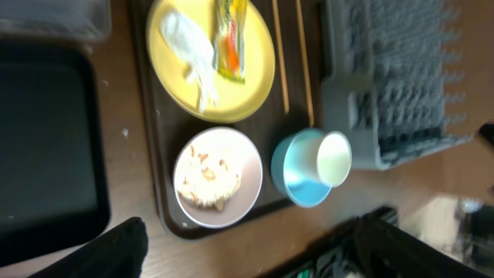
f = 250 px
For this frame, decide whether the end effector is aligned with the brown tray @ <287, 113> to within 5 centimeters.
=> No.
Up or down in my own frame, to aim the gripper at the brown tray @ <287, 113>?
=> down
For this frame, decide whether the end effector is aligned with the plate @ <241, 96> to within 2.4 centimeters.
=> No.
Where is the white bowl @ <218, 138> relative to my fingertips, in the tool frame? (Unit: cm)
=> left: 3.8; down: 6.8; forward: 21.8
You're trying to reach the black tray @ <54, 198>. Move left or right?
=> left
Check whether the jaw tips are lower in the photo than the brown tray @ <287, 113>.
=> Yes.
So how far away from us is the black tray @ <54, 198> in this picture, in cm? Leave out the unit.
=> 25.2
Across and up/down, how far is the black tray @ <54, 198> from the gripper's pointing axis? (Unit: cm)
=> left: 19.7; down: 9.3
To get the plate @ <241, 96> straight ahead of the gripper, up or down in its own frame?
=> down
